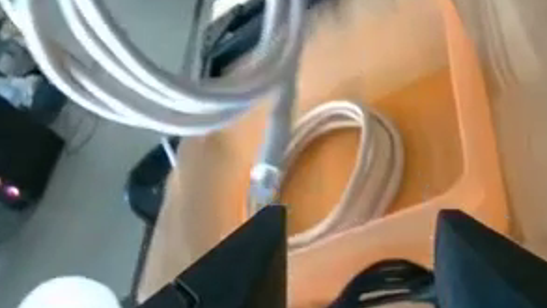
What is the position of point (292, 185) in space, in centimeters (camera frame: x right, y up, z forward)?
(1.6, -2.6, 49.6)

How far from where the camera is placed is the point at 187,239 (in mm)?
485

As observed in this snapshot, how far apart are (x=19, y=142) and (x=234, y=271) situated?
12.626ft

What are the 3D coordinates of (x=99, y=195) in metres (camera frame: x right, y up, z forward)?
(-0.851, -0.201, 3.044)

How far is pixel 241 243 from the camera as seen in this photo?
91 mm

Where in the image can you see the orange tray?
(448, 120)

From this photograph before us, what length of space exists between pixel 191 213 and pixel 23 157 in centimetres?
341.2

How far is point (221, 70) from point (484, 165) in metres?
0.443

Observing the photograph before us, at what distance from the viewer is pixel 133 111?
0.222 m

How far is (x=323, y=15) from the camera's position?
0.636 meters

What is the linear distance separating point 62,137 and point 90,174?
0.764 m

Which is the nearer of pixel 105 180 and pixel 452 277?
pixel 452 277

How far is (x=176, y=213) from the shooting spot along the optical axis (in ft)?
1.610

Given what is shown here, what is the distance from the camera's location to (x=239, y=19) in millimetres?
739

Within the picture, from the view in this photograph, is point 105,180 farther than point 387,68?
Yes

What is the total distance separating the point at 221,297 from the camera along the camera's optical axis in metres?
0.073

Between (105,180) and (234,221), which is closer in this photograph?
(234,221)

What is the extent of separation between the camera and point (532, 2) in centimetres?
43.1
